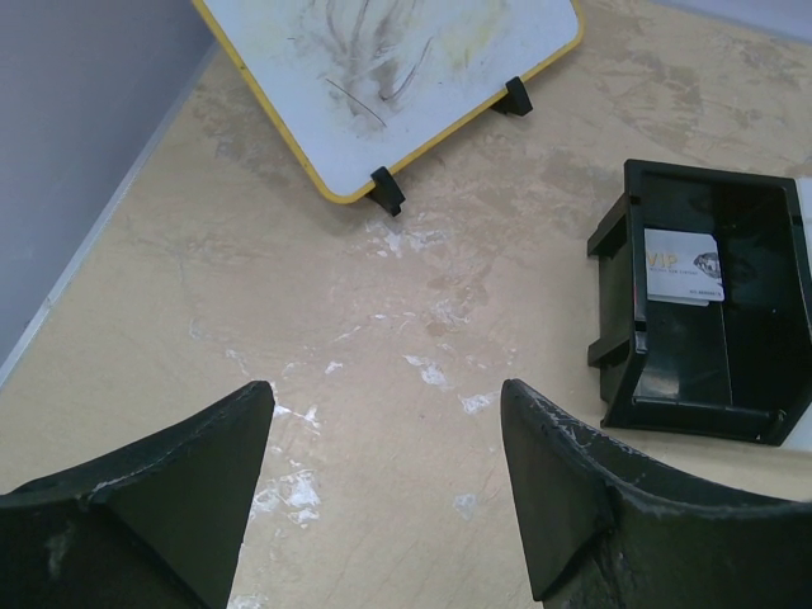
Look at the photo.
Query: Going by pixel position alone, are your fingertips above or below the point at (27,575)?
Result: Above.
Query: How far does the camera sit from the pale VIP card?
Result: 390 millimetres.
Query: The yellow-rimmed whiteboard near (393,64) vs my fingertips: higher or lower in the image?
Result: Higher.
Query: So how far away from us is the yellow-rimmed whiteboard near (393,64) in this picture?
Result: 381 millimetres.
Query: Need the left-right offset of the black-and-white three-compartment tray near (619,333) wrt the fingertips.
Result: 146 millimetres to the right.
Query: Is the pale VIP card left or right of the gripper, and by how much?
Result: 225 millimetres to the right.
